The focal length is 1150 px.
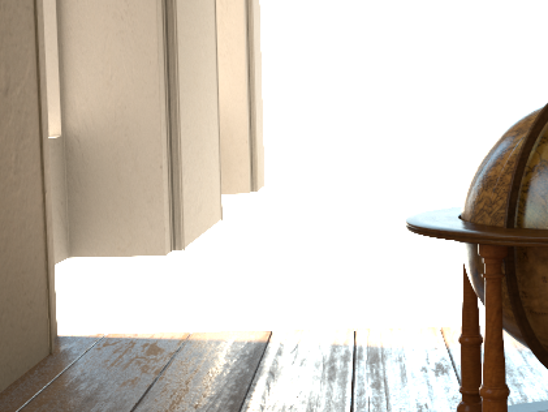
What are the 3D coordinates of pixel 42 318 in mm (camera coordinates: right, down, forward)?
(-1276, 625, 6546)

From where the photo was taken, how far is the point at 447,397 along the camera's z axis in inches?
211

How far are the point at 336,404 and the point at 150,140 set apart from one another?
602cm

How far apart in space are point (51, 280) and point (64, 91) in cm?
451

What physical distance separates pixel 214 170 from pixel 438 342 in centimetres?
759

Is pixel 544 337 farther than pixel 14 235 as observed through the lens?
No

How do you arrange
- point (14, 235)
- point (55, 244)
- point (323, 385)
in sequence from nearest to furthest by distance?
point (323, 385), point (14, 235), point (55, 244)

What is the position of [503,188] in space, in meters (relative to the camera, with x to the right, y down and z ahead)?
(0.71, -0.05, 3.53)

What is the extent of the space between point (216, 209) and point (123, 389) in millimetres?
8355

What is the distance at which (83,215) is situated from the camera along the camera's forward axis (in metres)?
11.0

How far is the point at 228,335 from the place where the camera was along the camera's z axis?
7.01 metres

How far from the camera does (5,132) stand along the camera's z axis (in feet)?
19.6

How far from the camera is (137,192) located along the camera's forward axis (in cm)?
1098

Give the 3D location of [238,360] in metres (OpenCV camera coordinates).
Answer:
(-0.19, 0.84, 6.31)

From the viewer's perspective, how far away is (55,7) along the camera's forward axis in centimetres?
1081

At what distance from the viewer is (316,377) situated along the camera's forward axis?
5.84m

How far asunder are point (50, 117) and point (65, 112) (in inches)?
6.1

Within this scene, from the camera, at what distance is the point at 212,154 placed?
13820mm

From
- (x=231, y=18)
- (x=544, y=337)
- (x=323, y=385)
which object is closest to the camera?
(x=544, y=337)

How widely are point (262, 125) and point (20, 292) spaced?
14476 mm

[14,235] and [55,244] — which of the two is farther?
[55,244]

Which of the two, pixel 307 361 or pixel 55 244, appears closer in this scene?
pixel 307 361

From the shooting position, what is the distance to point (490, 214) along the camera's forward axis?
3.56 m
